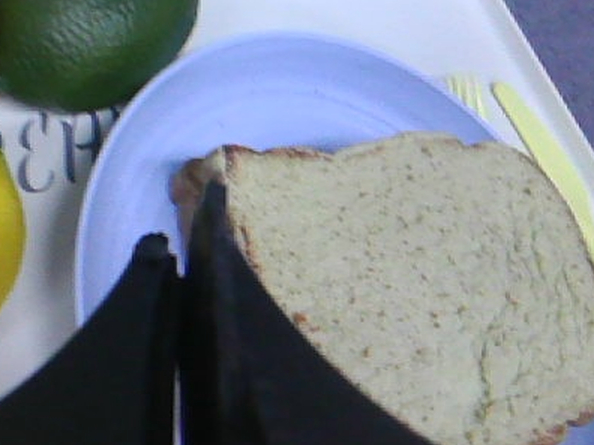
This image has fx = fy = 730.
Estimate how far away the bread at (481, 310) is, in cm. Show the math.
True size: about 13.3 cm
Edge pixels: (317, 151), (592, 417)
Size in pixels = sqrt((592 - 317)^2 + (417 - 151)^2) = 383 px
Depth = focal length * true size / size in pixels = 730 * 13.3 / 383 = 25.3 cm
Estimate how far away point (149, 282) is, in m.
0.104
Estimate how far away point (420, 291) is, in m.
0.247
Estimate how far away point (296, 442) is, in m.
0.065
